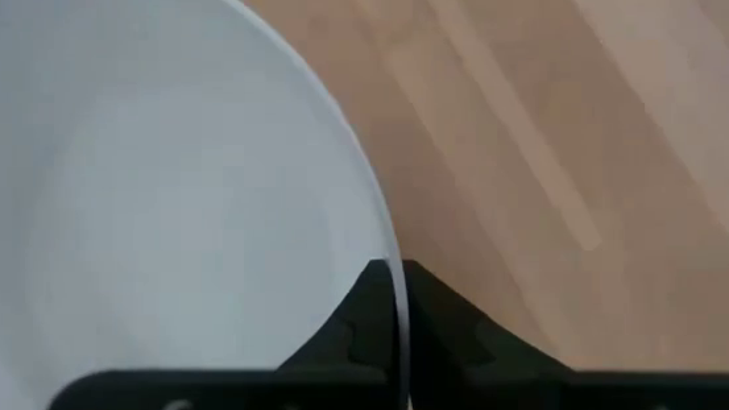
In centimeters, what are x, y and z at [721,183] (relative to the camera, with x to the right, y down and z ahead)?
(16.1, -0.9, 19.5)

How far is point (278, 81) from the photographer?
110 millimetres

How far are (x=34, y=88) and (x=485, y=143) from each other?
172 mm

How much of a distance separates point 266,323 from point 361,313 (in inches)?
2.49

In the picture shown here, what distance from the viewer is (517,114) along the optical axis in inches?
7.90

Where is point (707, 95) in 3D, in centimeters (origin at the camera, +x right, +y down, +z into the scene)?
(15.8, -5.0, 20.0)

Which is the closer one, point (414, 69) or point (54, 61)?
point (54, 61)

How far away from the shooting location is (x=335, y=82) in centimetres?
20.4

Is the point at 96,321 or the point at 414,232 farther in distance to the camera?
the point at 414,232

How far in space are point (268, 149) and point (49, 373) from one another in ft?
0.35

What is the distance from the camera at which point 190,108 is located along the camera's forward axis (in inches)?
4.87

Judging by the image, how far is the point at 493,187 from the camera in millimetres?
197

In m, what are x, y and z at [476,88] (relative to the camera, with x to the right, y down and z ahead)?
(0.052, -0.054, 0.202)

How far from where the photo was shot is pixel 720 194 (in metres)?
0.20

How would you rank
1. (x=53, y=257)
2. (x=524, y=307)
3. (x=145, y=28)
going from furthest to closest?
(x=524, y=307) > (x=53, y=257) > (x=145, y=28)

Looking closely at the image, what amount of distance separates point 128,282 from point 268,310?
0.05 meters

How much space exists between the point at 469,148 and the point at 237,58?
4.75 inches

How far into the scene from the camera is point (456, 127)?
0.20 m

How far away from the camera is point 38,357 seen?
13.6 cm

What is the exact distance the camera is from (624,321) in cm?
18.9

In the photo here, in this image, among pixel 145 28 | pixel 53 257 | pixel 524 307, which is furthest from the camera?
pixel 524 307

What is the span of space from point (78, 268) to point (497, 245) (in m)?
0.17

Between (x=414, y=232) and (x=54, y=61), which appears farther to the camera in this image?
(x=414, y=232)
